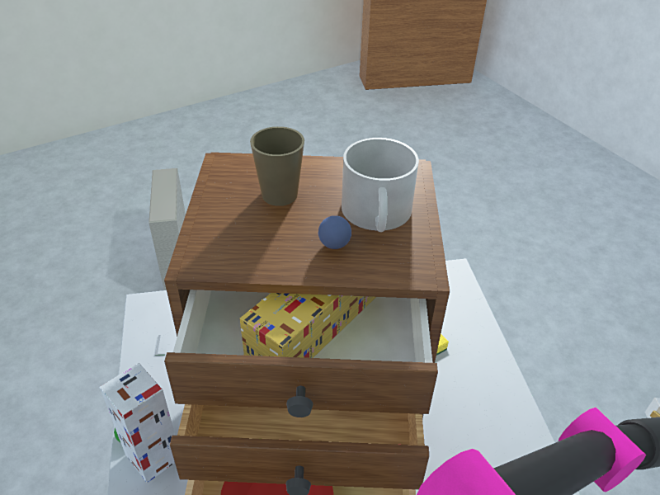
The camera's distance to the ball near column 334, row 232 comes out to 72.3 cm.
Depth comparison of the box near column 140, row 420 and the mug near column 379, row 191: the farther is the box.
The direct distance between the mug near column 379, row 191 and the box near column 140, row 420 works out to 51.7 cm.
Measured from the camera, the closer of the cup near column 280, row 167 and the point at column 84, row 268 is the cup near column 280, row 167.
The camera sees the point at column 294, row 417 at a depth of 79.1 cm.
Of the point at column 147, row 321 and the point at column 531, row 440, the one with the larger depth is the point at column 147, row 321.
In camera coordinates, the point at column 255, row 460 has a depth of 69.4 cm.
